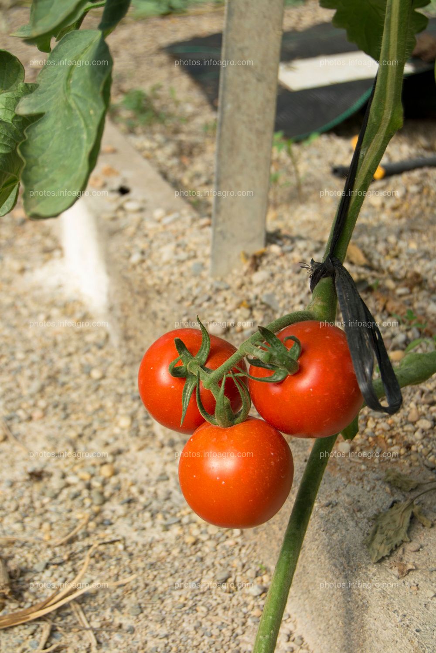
The real-world width of the green leaf at x=65, y=122 is close to 5 centimeters.
The real width of the red tomato at x=311, y=385 is roughly 7 centimeters.
From where the picture was taken, the green leaf at x=65, y=122 is about 57 centimeters away.
In the real scene, the red tomato at x=311, y=385 and the green leaf at x=65, y=122 are separated by 21 centimeters, point to point.
